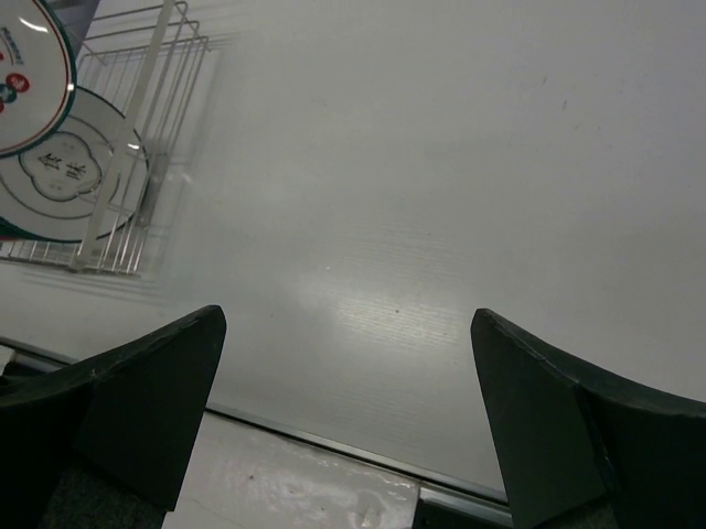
Tell me how far into the scene point <356, 359> sits, measured from the camera.
Answer:
43.6 cm
I'd like the distance from the camera to point <95, 248>.
Answer:
61.4 cm
At what distance from the camera does point <403, 500> appear?
Answer:
37.9 cm
